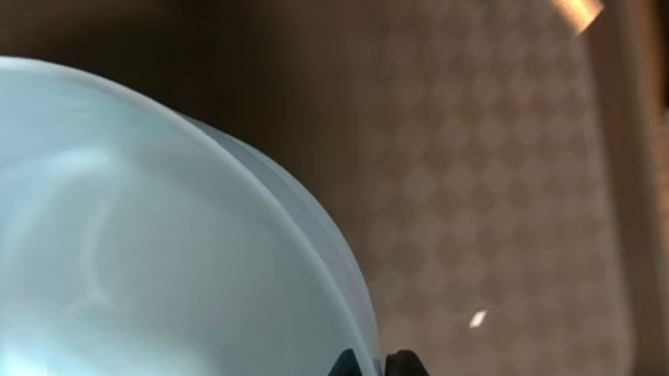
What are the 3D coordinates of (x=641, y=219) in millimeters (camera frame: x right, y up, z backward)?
(132, -13, -225)

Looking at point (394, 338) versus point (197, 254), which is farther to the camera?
point (394, 338)

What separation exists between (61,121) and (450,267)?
0.467ft

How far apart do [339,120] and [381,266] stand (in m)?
0.055

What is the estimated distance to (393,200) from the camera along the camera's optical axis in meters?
0.201

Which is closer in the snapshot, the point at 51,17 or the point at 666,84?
the point at 51,17

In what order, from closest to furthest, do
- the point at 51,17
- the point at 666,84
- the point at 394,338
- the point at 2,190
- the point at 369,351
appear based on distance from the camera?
the point at 369,351 < the point at 2,190 < the point at 51,17 < the point at 394,338 < the point at 666,84

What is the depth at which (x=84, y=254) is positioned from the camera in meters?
0.132

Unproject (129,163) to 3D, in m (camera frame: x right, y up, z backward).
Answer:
(-0.045, 0.005, -0.123)

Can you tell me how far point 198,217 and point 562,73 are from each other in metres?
0.176

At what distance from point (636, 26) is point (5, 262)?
263 millimetres

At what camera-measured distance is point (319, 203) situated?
0.181 m

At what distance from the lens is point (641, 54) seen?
245 millimetres

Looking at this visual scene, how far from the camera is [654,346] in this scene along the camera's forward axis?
22.0 cm

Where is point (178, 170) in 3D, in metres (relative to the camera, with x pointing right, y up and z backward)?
(-0.034, 0.004, -0.123)

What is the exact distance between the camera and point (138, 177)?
0.408 feet

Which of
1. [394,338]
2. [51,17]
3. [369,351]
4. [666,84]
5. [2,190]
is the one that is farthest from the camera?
[666,84]

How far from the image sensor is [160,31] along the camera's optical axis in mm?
183

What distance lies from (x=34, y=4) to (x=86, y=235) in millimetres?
86

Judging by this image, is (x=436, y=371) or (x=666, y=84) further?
(x=666, y=84)

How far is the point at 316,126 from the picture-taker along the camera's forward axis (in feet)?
0.640

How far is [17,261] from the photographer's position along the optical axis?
131 mm

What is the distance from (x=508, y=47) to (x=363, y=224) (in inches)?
3.89
